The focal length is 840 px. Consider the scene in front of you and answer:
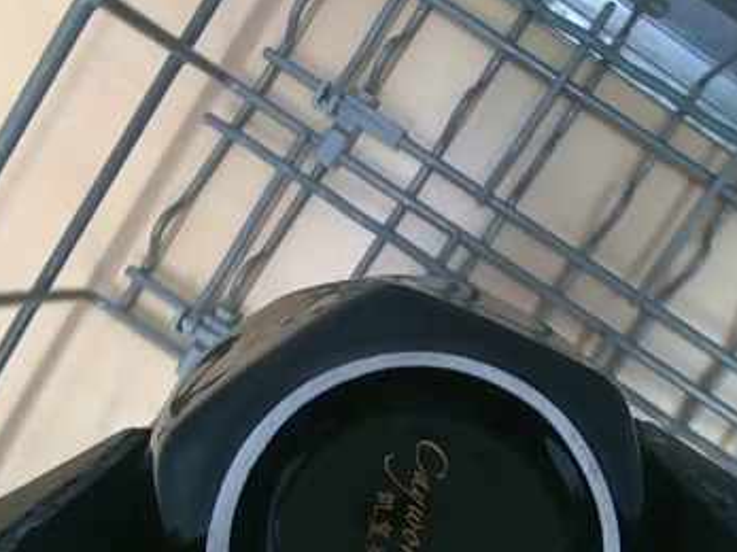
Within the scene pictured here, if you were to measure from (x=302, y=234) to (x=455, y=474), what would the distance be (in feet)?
0.590

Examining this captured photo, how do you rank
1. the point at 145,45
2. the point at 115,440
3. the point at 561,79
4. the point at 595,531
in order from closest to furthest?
the point at 595,531, the point at 115,440, the point at 561,79, the point at 145,45

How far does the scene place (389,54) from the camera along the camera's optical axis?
27.2 cm

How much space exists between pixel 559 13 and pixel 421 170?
6.5 cm

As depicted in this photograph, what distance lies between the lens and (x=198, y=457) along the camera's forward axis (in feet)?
0.347

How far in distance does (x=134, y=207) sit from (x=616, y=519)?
0.716 feet

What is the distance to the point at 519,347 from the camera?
0.359 feet

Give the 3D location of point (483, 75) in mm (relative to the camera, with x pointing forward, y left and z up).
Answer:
(270, -37, 64)

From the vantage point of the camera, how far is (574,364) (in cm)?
11.1

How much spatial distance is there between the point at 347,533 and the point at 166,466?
0.081ft

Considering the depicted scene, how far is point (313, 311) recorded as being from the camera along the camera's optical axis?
0.377 ft

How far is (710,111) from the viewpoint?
26.0cm

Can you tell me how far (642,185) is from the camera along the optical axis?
0.874 feet

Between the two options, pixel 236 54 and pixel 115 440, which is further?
pixel 236 54

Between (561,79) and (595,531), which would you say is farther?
(561,79)

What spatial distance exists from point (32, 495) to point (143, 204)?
182 mm

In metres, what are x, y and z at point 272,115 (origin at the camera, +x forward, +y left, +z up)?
(0.278, 0.030, 0.051)

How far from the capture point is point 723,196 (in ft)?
0.859

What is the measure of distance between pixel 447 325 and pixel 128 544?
65 mm

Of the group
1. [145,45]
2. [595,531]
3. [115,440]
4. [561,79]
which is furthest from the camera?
[145,45]

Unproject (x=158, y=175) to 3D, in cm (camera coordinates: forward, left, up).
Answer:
(28.5, 6.9, 3.3)

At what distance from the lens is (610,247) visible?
268 millimetres

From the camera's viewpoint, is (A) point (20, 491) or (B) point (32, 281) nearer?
(A) point (20, 491)
